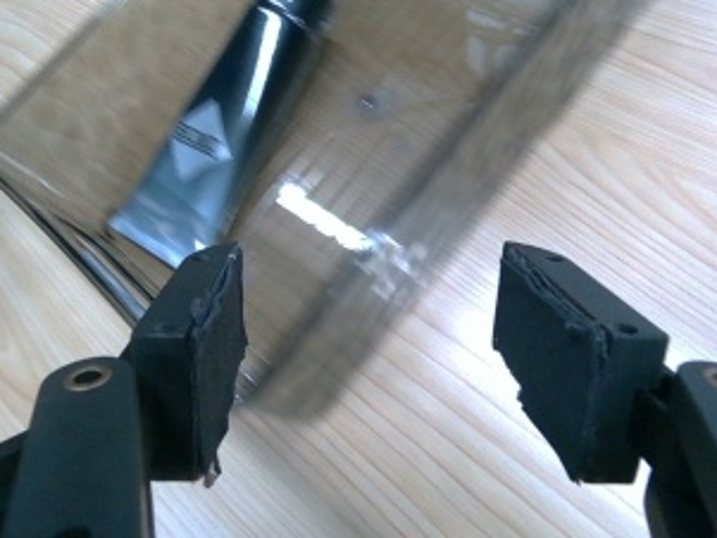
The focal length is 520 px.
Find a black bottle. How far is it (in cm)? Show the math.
Pixel: (172, 217)
Endpoints: (198, 95), (271, 144)
Size in the image = sqrt((271 - 198)**2 + (144 - 95)**2) = 88 px
True size ~ 4.0 cm
Depth = focal length * true size / size in the image = 520 * 4.0 / 88 = 23.6 cm
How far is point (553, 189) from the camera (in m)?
0.207
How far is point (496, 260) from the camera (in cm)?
20.3
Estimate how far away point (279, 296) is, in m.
0.220
